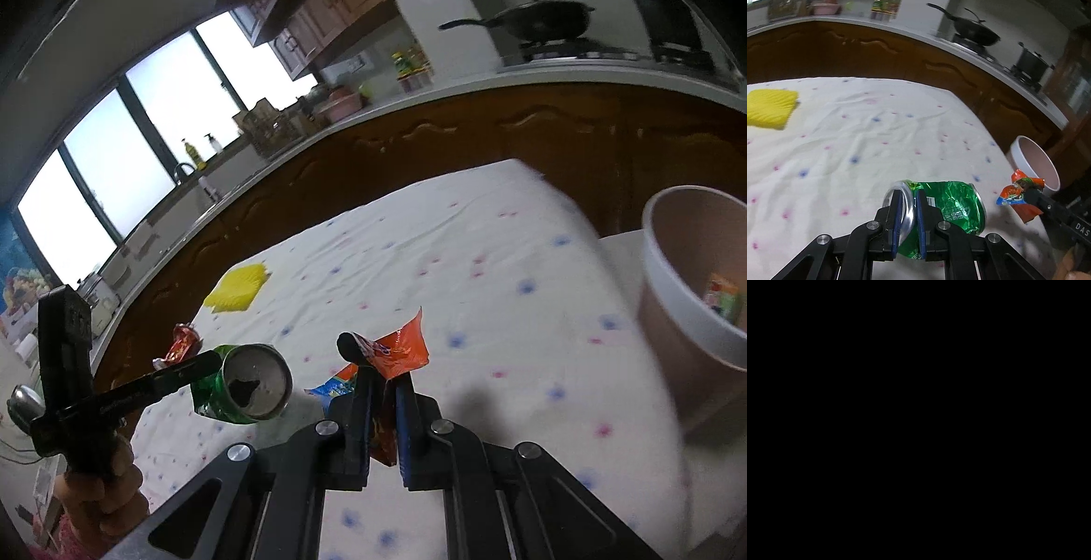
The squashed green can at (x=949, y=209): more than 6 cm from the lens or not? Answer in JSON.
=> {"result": true}
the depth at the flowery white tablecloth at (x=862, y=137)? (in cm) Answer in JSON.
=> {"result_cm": 25.0}
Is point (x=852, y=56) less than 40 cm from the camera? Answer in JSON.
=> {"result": false}
